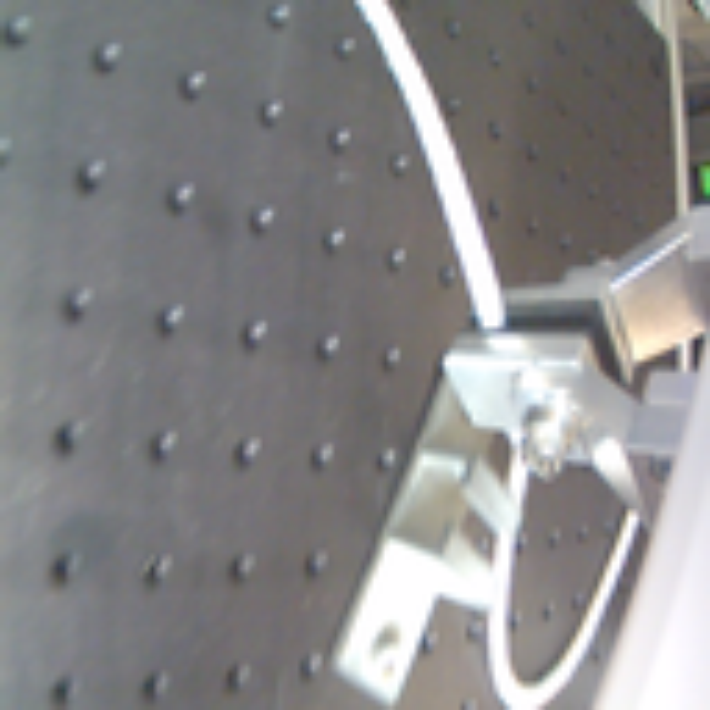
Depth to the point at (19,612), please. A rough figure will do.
About 12 cm.
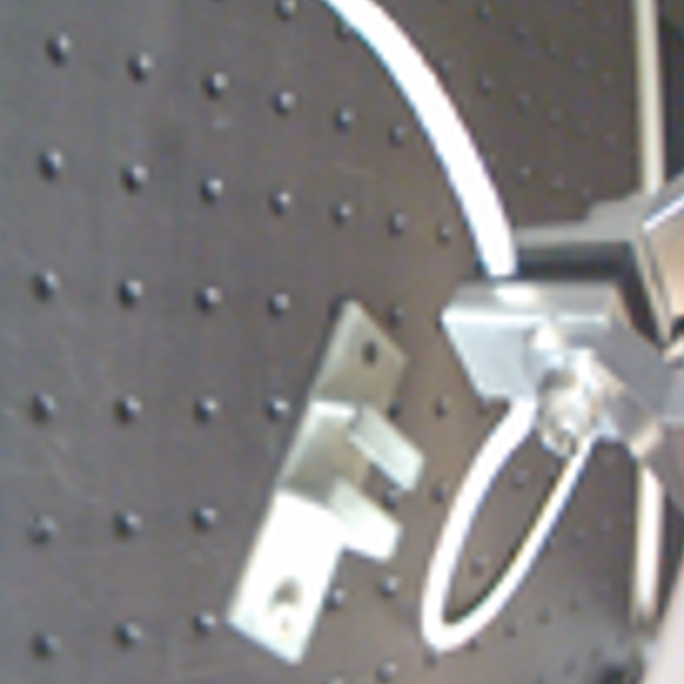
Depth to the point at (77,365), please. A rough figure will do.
About 18 cm.
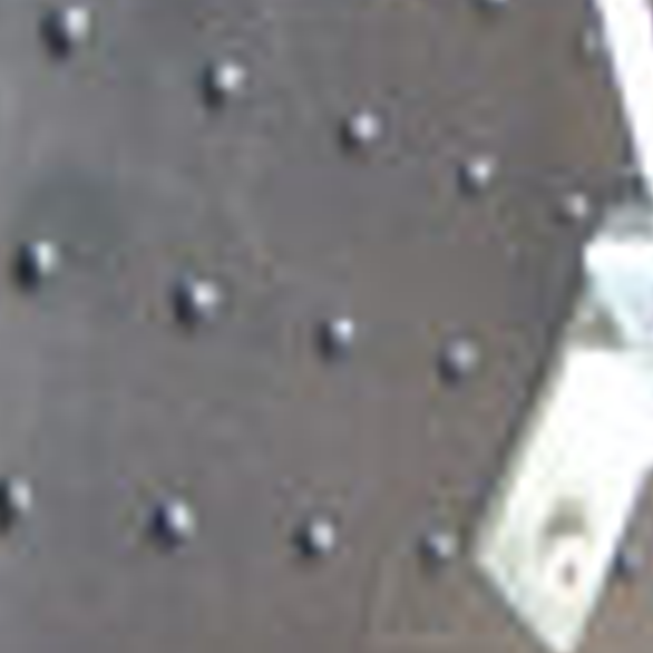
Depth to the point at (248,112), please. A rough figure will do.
About 15 cm.
